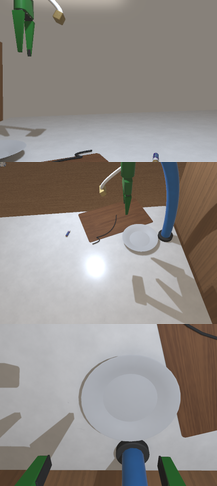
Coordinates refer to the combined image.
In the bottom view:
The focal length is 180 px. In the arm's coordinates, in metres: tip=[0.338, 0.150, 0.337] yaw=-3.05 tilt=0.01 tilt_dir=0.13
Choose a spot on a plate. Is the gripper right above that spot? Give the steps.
Plate: pixel (131, 397)
Going straight down, the gripper lands at: (115, 357)
Error right in the picture ≈ 0.035 m
Error up in the picture ≈ -0.101 m
Picture right, in the arm's axes = (cos(yaw), sin(yaw)) = (cos(-3.05), sin(-3.05)) = (-0.996, -0.091)
Picture up, in the arm's axes = (-sin(yaw), cos(yaw)) = (0.091, -0.996)
Move = error right × picture right + error up × picture up = 0.035 × (-0.996, -0.091) + (-0.101) × (0.091, -0.996) = (-0.044, 0.097) m
Goal = tip + move = (0.338, 0.150) + (-0.044, 0.097) = (0.294, 0.247) m
Length of the move = √((-0.044)² + 0.097²) = 0.107 m
Lined up (within 0.02 m)? 0.107 ≥ 0.02, so no
